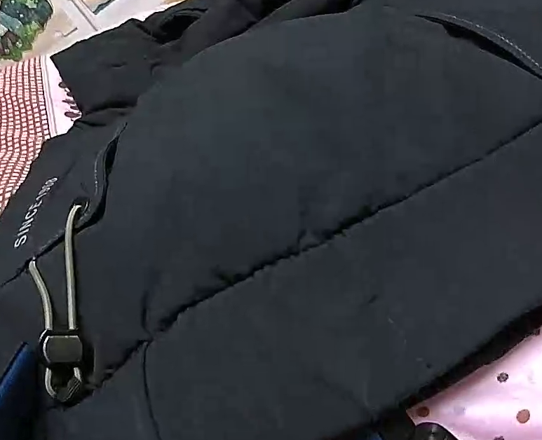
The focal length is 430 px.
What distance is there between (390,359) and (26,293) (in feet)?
0.336

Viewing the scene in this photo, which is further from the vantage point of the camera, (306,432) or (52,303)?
(52,303)

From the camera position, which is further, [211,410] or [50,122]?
[50,122]

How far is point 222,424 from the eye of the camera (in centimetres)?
8.0

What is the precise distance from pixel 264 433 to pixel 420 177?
66 mm

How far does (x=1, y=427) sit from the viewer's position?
72 mm

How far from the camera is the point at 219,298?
0.096 metres

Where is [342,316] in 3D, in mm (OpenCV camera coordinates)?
(15, 19, 85)

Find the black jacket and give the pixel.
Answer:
(322, 181)

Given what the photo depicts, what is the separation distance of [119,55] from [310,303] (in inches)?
16.77

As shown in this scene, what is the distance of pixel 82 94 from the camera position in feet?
1.304

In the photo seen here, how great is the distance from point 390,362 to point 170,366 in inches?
1.85

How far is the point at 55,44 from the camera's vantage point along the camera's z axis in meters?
1.046

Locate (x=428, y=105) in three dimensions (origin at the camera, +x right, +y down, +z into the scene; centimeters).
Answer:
(4.3, -3.0, 10.8)

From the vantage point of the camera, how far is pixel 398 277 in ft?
0.282

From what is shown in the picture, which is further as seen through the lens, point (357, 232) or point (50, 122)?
point (50, 122)

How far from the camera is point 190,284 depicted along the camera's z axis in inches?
3.94

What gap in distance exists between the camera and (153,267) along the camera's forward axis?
105 mm
